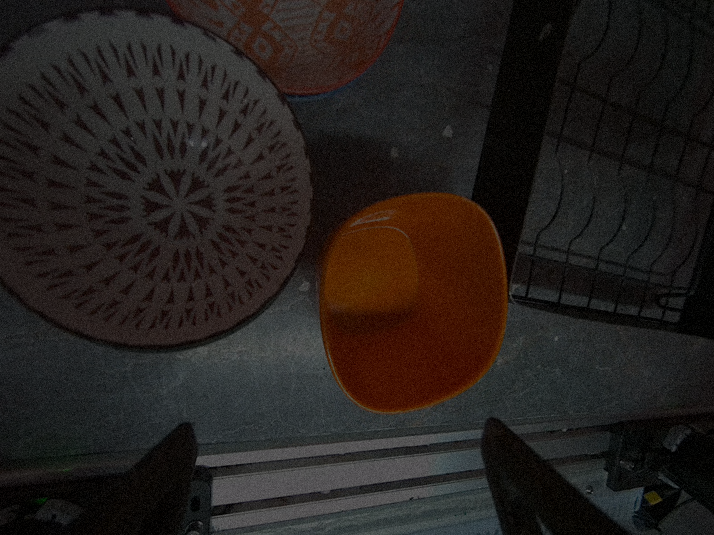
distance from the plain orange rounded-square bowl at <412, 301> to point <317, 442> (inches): 5.1
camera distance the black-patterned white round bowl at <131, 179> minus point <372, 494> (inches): -5.0
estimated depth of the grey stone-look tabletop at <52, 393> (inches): 7.0
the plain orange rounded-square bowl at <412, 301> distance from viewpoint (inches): 9.8
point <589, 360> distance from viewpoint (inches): 12.9
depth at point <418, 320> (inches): 9.5
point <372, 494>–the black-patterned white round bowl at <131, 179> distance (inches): 11.1
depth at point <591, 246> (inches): 12.0
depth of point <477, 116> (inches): 9.8
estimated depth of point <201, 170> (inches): 5.9
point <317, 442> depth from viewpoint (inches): 9.5
